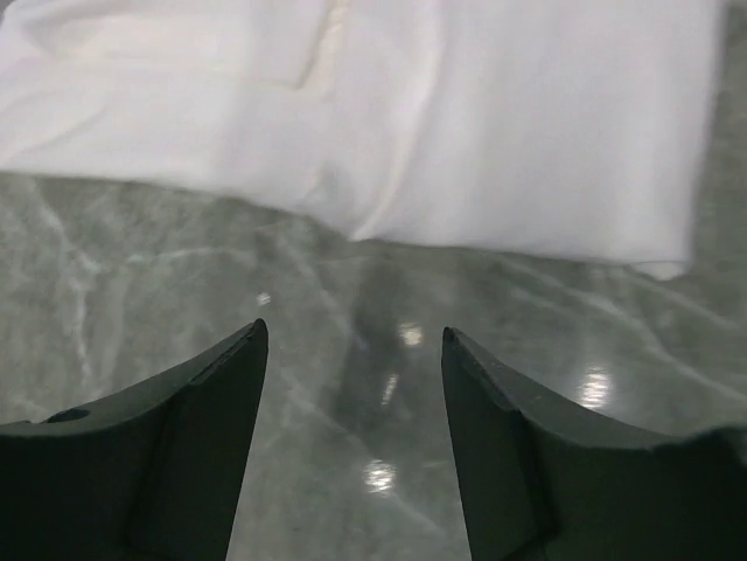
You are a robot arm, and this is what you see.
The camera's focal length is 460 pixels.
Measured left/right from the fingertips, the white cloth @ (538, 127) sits eighty-eight millimetres to the right.
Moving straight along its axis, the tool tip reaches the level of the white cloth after one hundred twenty-five millimetres.
